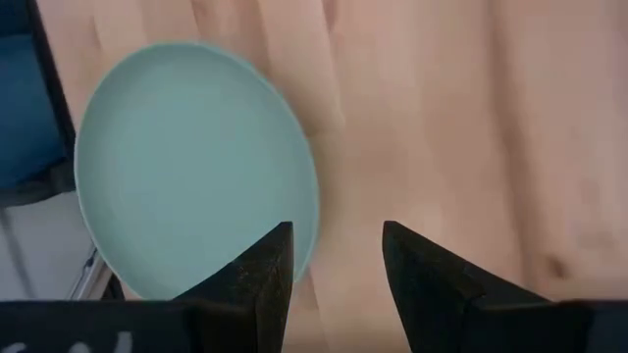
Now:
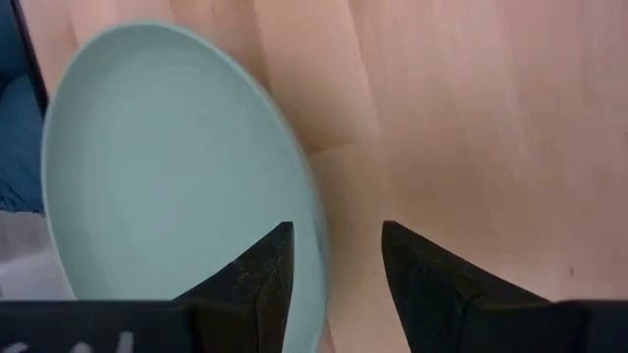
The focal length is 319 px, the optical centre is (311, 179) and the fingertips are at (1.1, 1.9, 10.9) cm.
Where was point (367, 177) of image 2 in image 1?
[338, 159]
